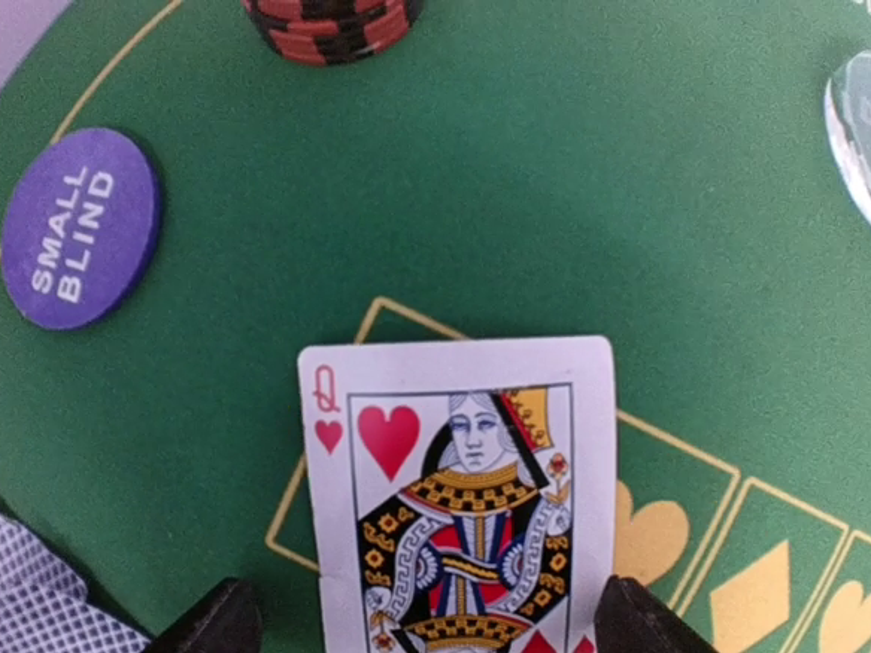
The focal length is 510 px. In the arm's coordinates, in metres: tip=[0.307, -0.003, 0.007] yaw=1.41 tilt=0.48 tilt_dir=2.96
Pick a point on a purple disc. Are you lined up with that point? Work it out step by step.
Purple disc: pixel (81, 224)
Going straight down, the gripper lands at: (428, 608)
Error right in the picture ~ -0.077 m
Error up in the picture ~ 0.080 m
Picture right, in the arm's axes = (cos(yaw), sin(yaw)) = (cos(1.41), sin(1.41)) = (0.160, 0.987)
Picture up, in the arm's axes = (-sin(yaw), cos(yaw)) = (-0.987, 0.160)
Move = error right * picture right + error up * picture up = -0.077 * (0.160, 0.987) + 0.080 * (-0.987, 0.160) = (-0.091, -0.063) m
New position = tip + move = (0.307, -0.003) + (-0.091, -0.063) = (0.216, -0.066) m
Length of the move = sqrt((-0.091)**2 + (-0.063)**2) = 0.111 m
Lined up (within 0.02 m)? 0.111 >= 0.02, so no
